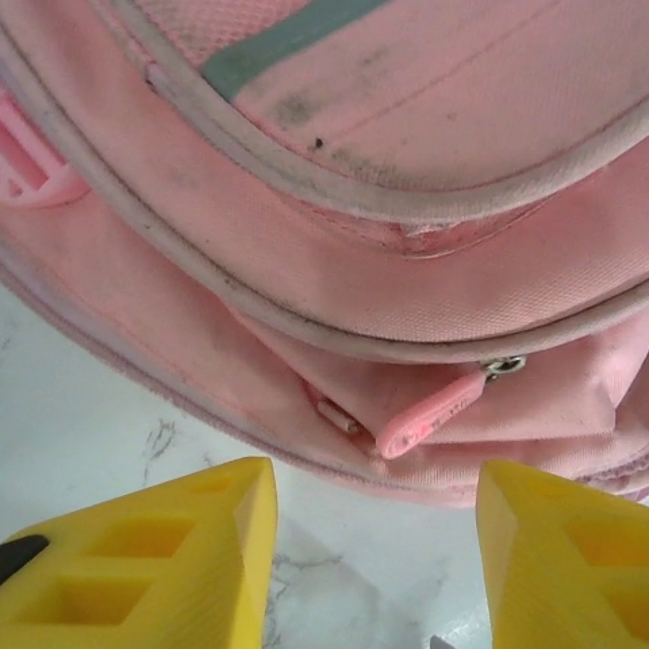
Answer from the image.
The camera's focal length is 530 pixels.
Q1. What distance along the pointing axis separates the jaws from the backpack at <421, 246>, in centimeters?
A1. Approximately 3.4 cm.

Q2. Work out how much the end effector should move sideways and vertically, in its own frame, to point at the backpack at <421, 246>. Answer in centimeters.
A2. Right by 0.8 cm, up by 3.3 cm.

